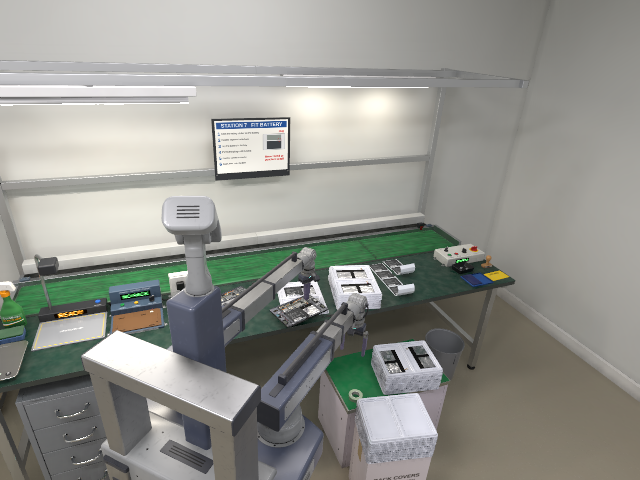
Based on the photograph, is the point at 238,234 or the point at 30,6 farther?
the point at 238,234

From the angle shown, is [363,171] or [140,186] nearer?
[140,186]

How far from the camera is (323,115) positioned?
2.57 m

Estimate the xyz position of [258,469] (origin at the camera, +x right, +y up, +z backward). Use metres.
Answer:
(-0.160, -0.598, -1.078)

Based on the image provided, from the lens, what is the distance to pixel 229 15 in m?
2.15

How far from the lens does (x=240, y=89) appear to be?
2.33 m

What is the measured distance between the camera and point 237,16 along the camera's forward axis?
7.099ft

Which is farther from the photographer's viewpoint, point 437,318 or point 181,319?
point 437,318

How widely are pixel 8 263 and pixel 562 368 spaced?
348.9 cm

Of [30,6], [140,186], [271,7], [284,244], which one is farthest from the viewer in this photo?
[284,244]

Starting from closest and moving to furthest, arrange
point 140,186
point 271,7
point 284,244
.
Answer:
point 271,7, point 140,186, point 284,244

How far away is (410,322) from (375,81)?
196.5cm

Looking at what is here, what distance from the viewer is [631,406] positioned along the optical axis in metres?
2.54

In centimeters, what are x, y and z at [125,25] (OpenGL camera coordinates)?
(-94.3, 104.0, -200.4)

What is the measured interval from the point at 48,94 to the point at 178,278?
947 mm

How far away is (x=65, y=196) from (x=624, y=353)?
3.48 metres

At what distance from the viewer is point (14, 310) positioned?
5.780 feet

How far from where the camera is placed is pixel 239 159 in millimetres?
2392

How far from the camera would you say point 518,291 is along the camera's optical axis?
3.39 meters

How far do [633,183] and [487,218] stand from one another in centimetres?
114.1

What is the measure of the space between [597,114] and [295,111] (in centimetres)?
190.6

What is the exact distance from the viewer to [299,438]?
1.18m

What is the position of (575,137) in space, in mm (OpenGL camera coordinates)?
(1711, 686, -2768)
